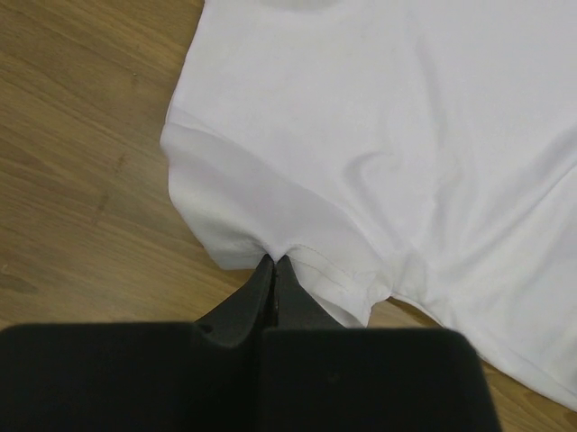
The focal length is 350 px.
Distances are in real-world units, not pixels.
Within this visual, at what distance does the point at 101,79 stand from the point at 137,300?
0.511 feet

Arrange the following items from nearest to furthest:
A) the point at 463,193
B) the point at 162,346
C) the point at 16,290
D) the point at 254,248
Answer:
the point at 162,346, the point at 254,248, the point at 16,290, the point at 463,193

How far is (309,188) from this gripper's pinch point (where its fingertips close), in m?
0.115

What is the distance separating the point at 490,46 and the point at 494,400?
306 millimetres

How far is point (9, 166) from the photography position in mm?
230

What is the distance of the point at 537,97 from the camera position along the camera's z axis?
0.315 metres

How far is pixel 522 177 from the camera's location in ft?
1.001

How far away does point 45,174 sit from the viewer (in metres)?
0.234

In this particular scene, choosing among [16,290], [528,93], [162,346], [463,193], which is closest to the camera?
[162,346]

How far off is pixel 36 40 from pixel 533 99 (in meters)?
0.398

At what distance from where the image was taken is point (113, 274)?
0.784 feet

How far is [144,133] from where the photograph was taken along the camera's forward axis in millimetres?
248

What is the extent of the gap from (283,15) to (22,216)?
9.15 inches

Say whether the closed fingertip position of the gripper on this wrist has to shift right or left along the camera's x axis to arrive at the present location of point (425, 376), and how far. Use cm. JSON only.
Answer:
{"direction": "right", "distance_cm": 1.8}

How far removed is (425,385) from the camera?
30mm

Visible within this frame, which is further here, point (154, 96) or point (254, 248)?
point (154, 96)

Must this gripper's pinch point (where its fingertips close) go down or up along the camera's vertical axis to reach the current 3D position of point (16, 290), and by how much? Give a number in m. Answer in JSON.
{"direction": "down", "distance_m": 0.027}

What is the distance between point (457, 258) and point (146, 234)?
0.240m

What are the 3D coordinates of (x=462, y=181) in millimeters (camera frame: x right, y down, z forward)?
(143, -32, 292)

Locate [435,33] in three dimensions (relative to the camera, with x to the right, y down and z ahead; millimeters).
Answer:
(122, -158, 296)

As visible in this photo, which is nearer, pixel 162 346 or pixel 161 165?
pixel 162 346

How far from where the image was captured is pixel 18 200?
23.0 centimetres

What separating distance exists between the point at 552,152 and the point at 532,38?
4.17 inches

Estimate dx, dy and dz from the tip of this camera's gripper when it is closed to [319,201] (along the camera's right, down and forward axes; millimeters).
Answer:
(27, -33, 106)

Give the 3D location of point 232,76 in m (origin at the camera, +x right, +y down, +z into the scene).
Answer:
(-0.043, -0.106, 0.257)

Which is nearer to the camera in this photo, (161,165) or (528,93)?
(161,165)

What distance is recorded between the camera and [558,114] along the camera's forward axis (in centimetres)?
31.9
